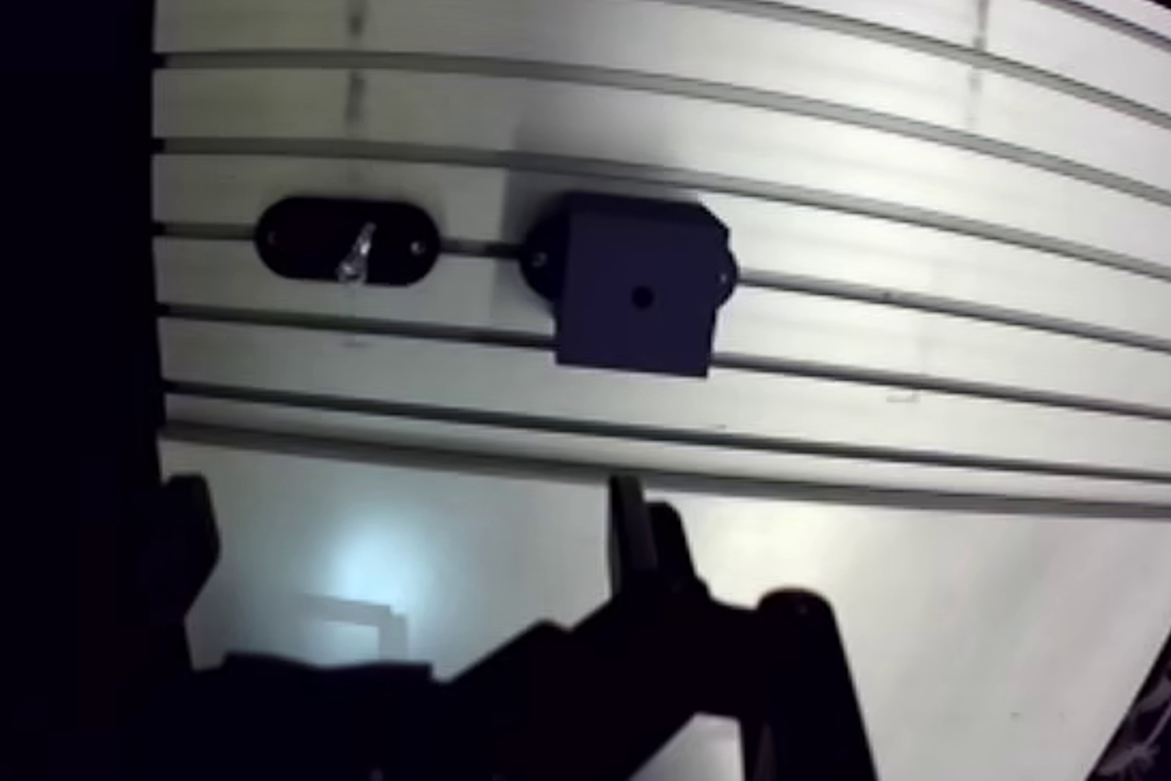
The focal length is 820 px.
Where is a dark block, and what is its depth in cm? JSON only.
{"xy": [647, 253], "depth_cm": 37.3}
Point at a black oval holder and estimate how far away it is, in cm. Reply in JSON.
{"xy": [339, 240], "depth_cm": 42.7}
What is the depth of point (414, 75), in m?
0.406
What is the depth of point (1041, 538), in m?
0.498
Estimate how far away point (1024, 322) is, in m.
0.457
